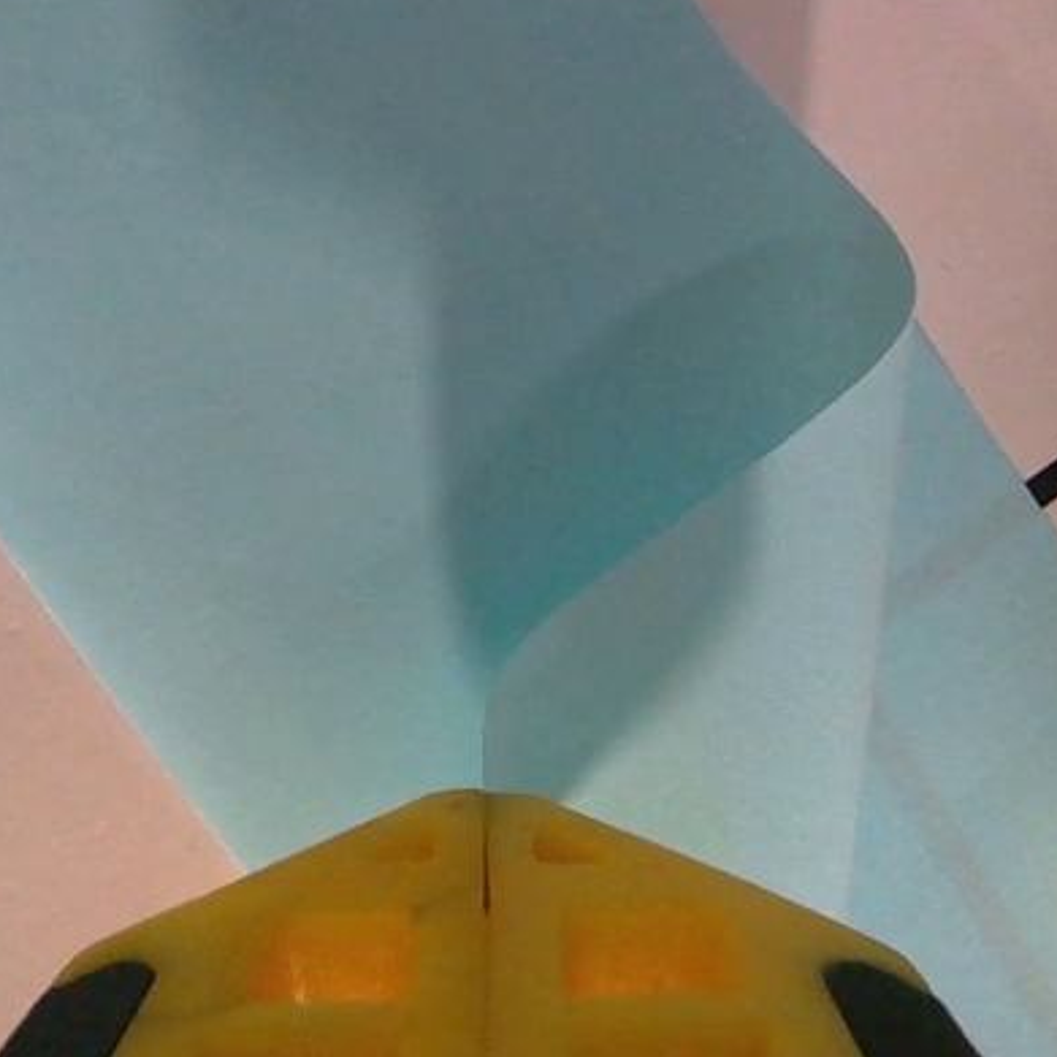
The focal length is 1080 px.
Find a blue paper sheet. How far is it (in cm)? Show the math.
Position in the image: (448, 399)
Endpoints: (111, 692), (828, 166)
Span in pixels = sqrt((828 - 111)^2 + (692 - 166)^2) = 889 px
True span ≈ 10.1 cm
Depth = focal length * true span / span in pixels = 1080 * 10.1 / 889 = 12.3 cm
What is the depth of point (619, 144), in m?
0.124
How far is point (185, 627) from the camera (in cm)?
11.1
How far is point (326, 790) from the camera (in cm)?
11.2
